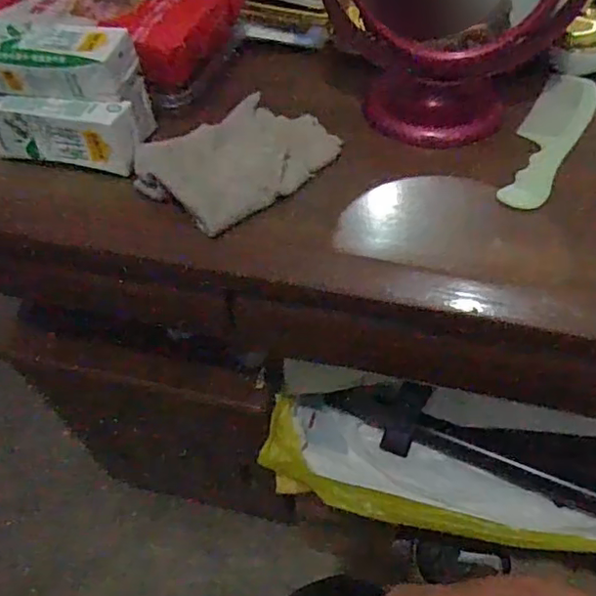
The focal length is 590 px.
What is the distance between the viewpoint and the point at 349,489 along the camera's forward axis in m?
0.637

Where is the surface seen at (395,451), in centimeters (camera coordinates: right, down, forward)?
(10.7, 17.0, 64.2)

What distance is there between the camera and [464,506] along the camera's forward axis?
0.620 meters

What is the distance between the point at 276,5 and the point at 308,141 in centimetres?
21.6

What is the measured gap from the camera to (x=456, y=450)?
0.635m

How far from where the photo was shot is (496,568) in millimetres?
812

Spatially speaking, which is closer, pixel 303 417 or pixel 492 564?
pixel 303 417

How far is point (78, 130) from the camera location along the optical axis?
0.469 meters

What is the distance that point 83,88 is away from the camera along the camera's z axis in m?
0.460

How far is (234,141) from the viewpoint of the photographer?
476mm

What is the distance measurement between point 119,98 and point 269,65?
189 millimetres

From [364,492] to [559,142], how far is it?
402mm

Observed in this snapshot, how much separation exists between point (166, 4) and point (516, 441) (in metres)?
0.549

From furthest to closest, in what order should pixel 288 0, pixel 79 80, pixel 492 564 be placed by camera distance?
pixel 492 564, pixel 288 0, pixel 79 80

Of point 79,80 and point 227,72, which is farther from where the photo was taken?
point 227,72

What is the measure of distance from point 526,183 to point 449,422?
0.956ft

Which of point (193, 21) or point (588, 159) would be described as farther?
point (193, 21)

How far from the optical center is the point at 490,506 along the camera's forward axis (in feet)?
2.013

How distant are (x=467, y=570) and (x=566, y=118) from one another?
62.3 centimetres

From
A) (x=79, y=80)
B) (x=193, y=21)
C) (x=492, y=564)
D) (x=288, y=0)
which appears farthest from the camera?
(x=492, y=564)

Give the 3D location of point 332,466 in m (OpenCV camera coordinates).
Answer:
(0.038, 0.184, 0.639)

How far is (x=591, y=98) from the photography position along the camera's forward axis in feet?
1.751

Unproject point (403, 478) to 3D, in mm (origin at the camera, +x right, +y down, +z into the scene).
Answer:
(115, 198, 637)
